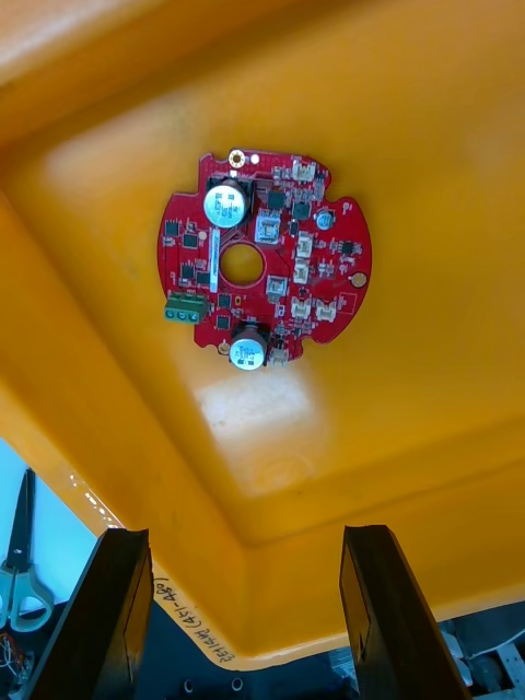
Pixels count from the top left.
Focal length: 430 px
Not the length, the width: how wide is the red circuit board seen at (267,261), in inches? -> Around 3.6in.
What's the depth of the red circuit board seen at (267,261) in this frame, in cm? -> Around 18.1cm.
